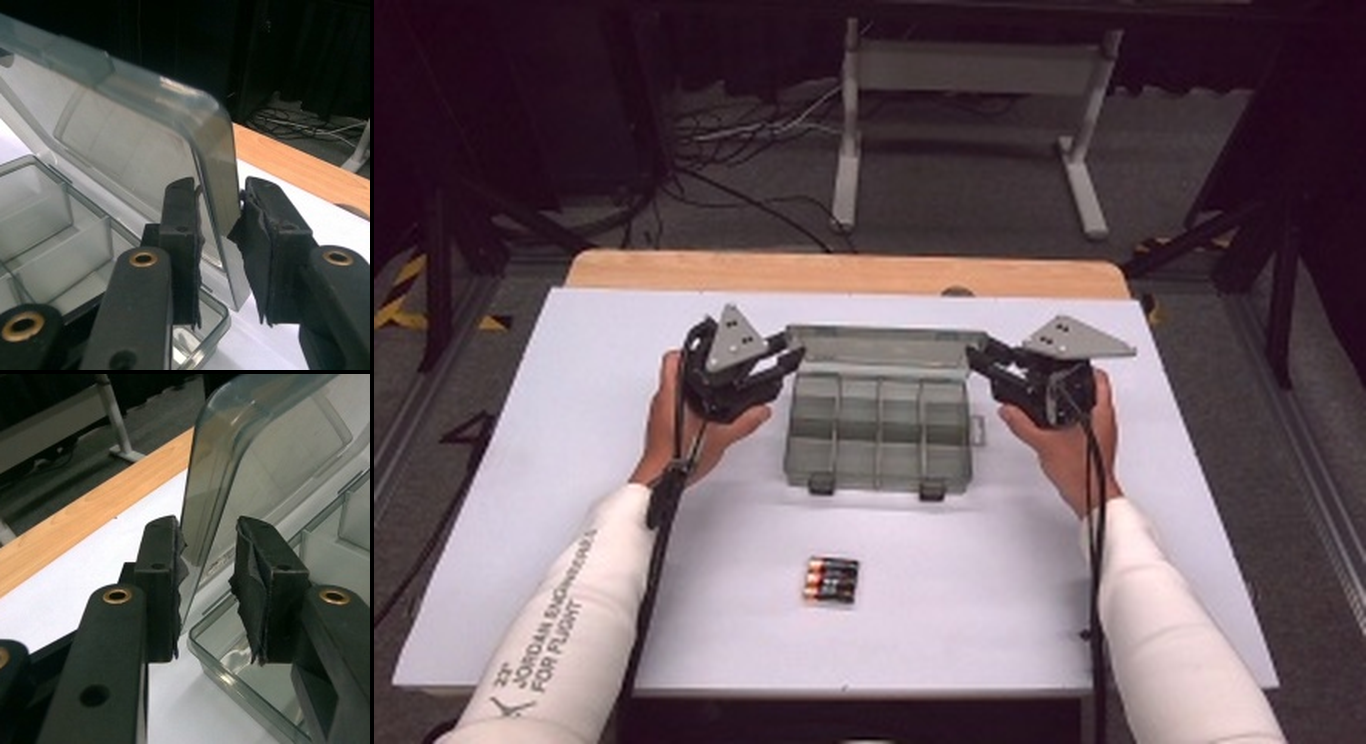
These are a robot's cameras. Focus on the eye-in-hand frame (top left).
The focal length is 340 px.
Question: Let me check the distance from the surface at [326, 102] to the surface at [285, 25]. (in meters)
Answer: 0.500 meters

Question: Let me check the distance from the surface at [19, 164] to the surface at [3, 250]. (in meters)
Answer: 0.069 meters

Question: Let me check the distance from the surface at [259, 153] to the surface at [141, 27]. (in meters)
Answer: 1.203 meters

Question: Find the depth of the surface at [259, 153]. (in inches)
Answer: 15.8 inches

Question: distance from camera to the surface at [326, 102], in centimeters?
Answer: 190.0 centimeters

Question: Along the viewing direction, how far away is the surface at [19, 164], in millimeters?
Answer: 258 millimeters

